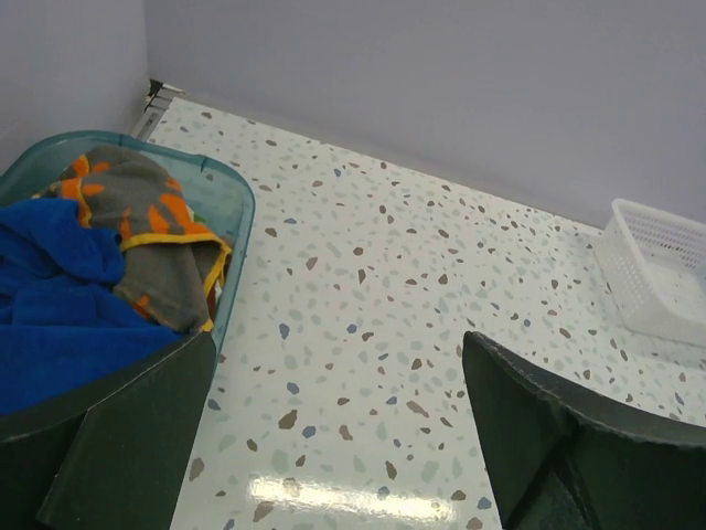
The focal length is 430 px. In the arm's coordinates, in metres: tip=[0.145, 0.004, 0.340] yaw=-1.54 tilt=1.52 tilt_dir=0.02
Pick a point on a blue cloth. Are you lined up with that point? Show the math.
Blue cloth: at (70, 334)
Going straight down, the gripper lands at: (236, 509)
Error right in the image ≈ -0.157 m
Error up in the image ≈ 0.096 m
Image right, in the arm's axes = (cos(yaw), sin(yaw)) = (cos(-1.54), sin(-1.54)) = (0.031, -1.000)
Image up, in the arm's axes = (-sin(yaw), cos(yaw)) = (1.000, 0.031)
Move = error right × image right + error up × image up = -0.157 × (0.031, -1.000) + 0.096 × (1.000, 0.031) = (0.091, 0.160) m
Target = tip + move = (0.145, 0.004) + (0.091, 0.160) = (0.236, 0.164) m
Length of the move = √(0.091² + 0.160²) = 0.184 m
Lined up (within 0.02 m)? 0.184 ≥ 0.02, so no
